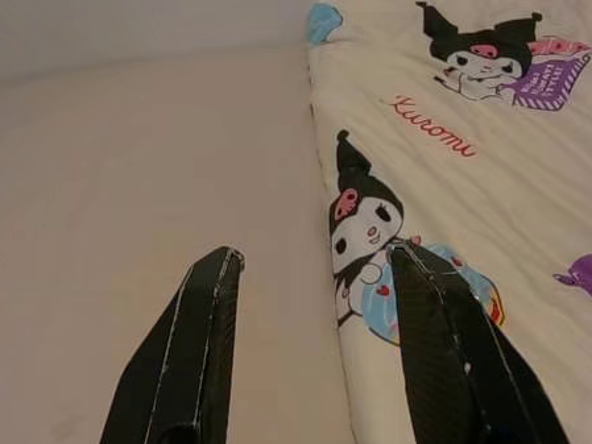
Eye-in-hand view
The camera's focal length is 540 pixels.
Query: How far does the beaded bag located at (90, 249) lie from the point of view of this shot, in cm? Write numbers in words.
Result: No beaded bag visible.
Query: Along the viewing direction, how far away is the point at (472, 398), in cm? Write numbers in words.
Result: Seven centimetres.
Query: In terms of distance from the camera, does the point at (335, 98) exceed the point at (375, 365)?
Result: Yes.
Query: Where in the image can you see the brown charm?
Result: Can't see any brown charm.
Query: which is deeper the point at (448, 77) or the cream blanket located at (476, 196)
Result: The point at (448, 77).
